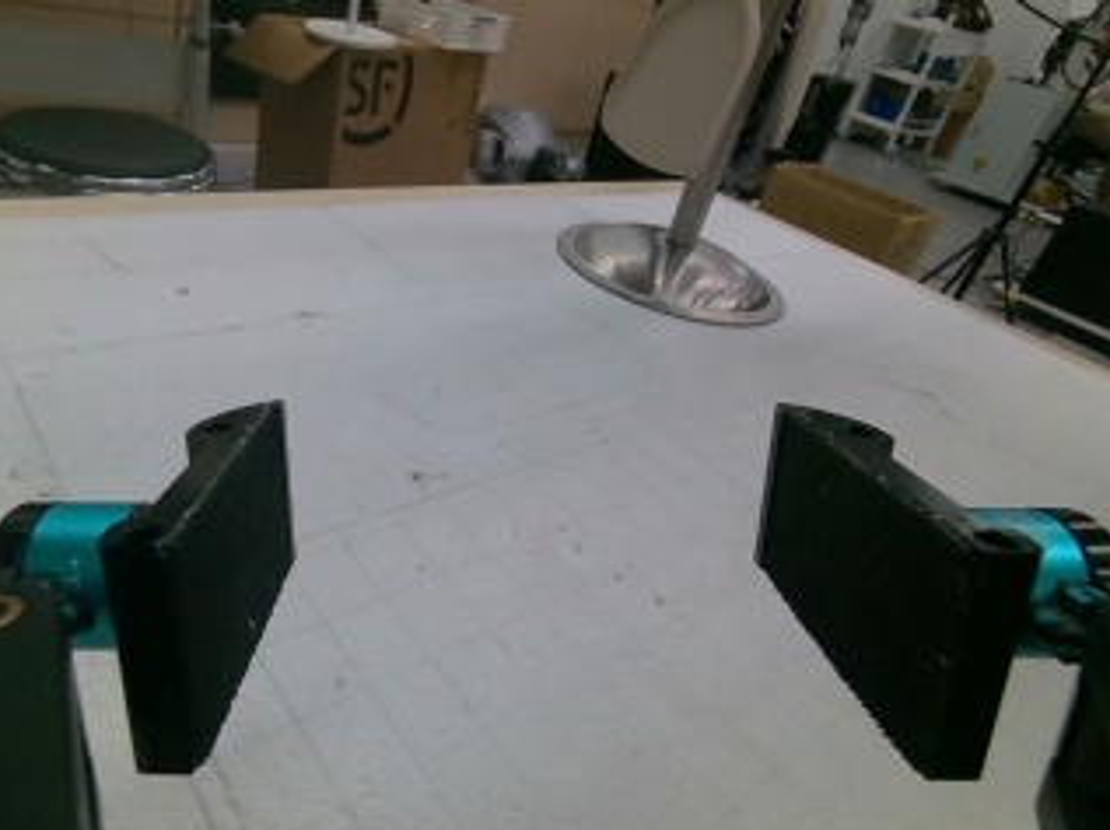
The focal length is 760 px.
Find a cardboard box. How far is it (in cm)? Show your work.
Location: (845, 211)
Edges: (768, 179), (926, 246)
Size in pixels = sqrt((926 - 768)**2 + (246 - 179)**2) = 172 px
True size ~ 45.1 cm
Depth = focal length * true size / size in pixels = 760 * 45.1 / 172 = 199.3 cm
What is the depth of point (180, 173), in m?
1.104
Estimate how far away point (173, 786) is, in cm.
16.2
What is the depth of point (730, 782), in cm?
18.9
